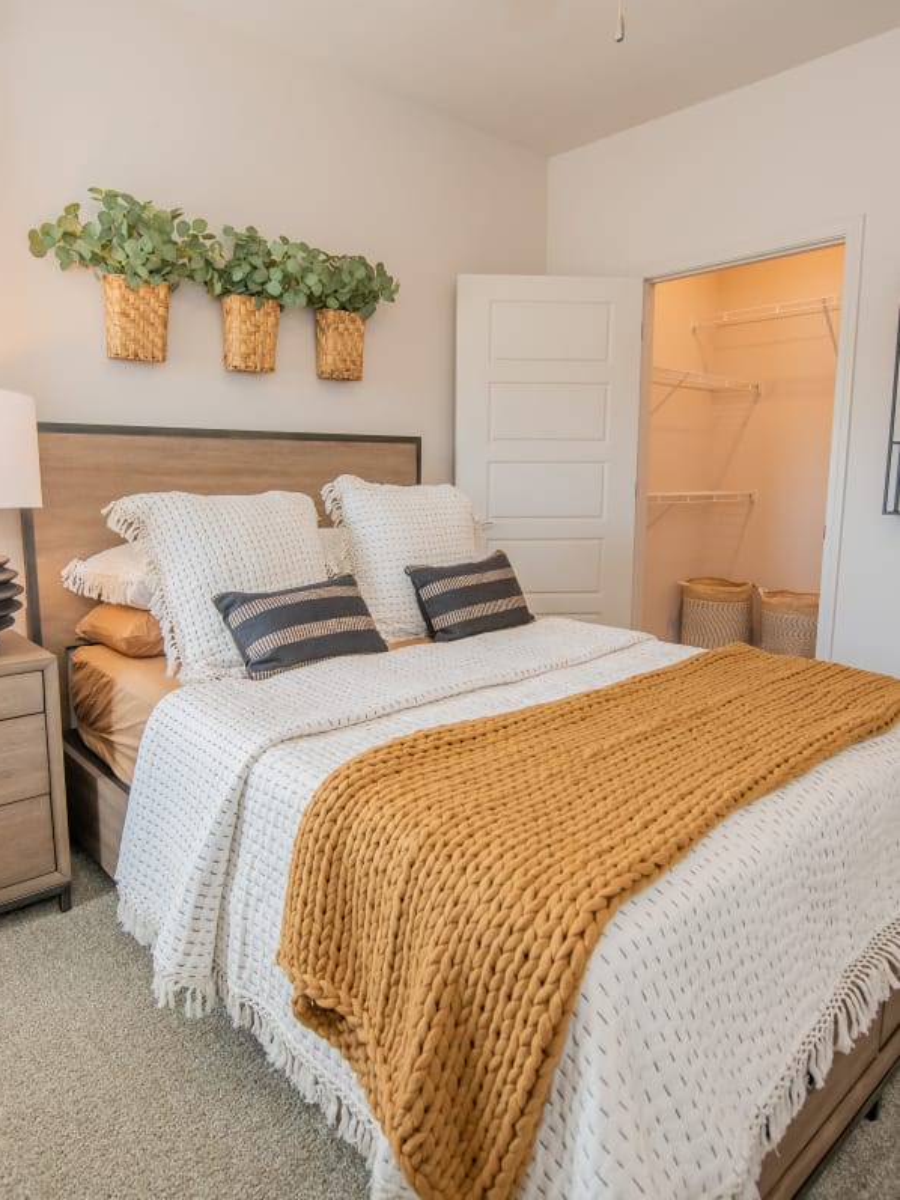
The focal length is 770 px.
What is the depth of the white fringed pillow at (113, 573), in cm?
228.5
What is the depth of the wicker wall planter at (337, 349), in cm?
297.1
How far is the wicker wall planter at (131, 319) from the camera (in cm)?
246.7
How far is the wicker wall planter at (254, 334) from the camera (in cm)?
272.5
